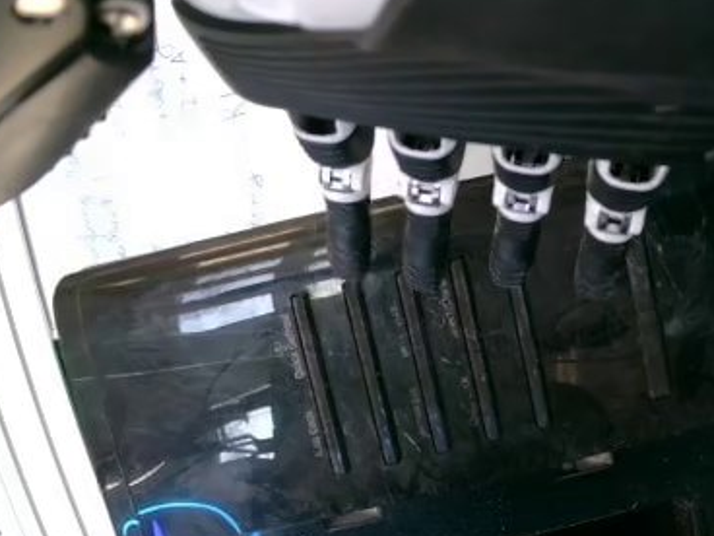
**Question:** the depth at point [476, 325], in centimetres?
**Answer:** 23.1

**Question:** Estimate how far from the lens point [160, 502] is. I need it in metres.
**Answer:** 0.244

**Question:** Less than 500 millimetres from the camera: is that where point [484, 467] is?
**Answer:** Yes

